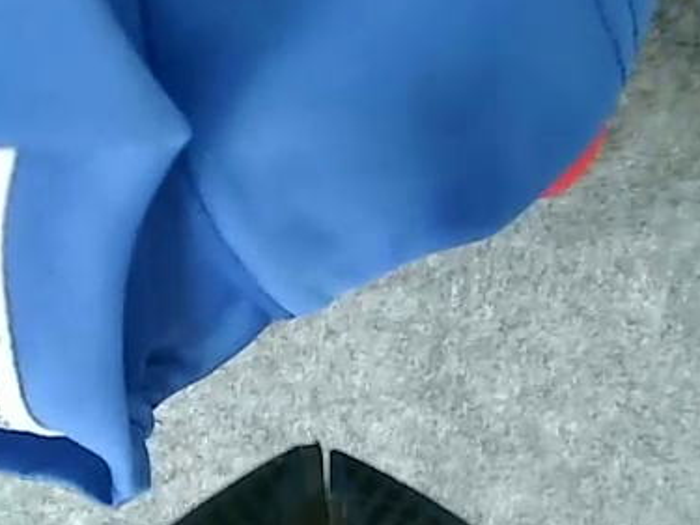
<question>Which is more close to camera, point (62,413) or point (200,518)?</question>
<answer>Point (200,518)</answer>
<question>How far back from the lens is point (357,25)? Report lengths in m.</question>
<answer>0.136 metres</answer>
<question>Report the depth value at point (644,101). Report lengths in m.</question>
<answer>0.200 metres</answer>
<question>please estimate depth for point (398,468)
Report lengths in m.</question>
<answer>0.227 metres</answer>
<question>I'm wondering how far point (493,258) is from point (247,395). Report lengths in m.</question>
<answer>0.076 metres</answer>
